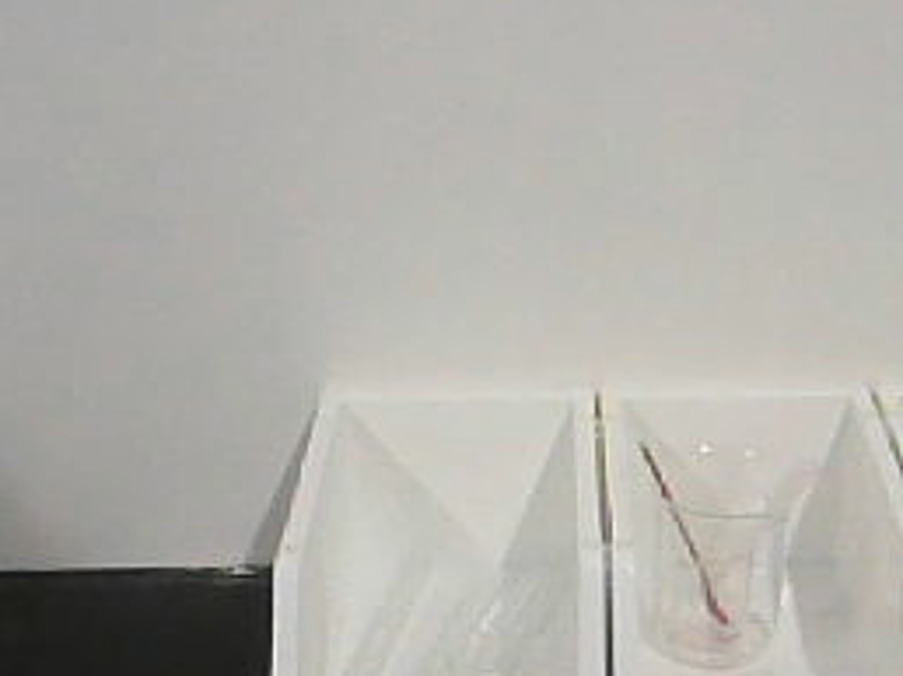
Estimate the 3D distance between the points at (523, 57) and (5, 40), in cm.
26.9
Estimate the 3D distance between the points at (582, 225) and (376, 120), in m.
0.124
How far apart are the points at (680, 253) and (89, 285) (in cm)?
32.4
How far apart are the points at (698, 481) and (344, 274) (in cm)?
23.0
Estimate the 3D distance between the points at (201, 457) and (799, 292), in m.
0.352
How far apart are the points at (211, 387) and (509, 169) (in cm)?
20.9
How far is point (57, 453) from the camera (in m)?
0.984
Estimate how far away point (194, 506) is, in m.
0.996
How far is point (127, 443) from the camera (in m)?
0.979
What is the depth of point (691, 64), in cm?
90.3
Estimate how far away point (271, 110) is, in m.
0.903
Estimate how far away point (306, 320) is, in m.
0.955
